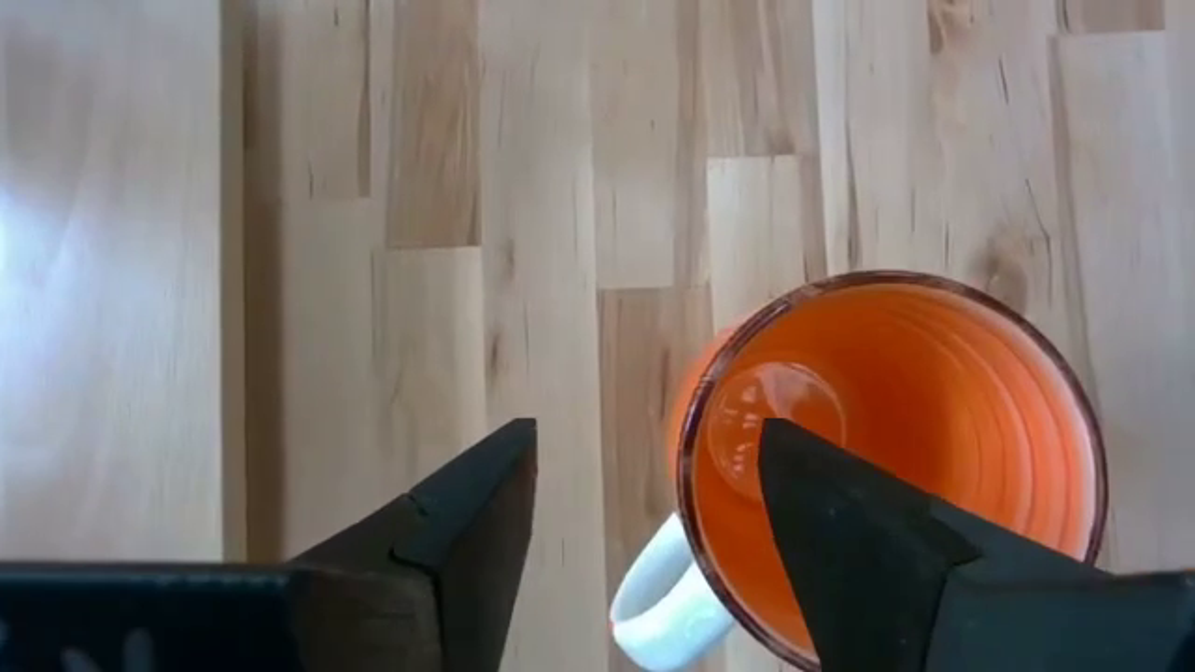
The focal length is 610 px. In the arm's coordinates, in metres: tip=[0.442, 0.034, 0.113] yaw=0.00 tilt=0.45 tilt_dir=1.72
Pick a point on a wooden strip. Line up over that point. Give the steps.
Wooden strip: at (122, 413)
Where the gripper would land: (652, 422)
Gap right in the image: about -0.168 m
Gap up in the image: about 0.004 m
Image right, in the arm's axes = (cos(yaw), sin(yaw)) = (cos(0.00), sin(0.00)) = (1.000, 0.000)
Image up, in the arm's axes = (-sin(yaw), cos(yaw)) = (0.000, 1.000)
Move = gap right * image right + gap up * image up = -0.168 * (1.000, 0.000) + 0.004 * (0.000, 1.000) = (-0.168, 0.004) m
Target = tip + move = (0.442, 0.034) + (-0.168, 0.004) = (0.274, 0.038) m
Length of the move = sqrt((-0.168)^2 + 0.004^2) = 0.168 m
Lined up before the move (within 0.02 m)? 0.168 >= 0.02, so no
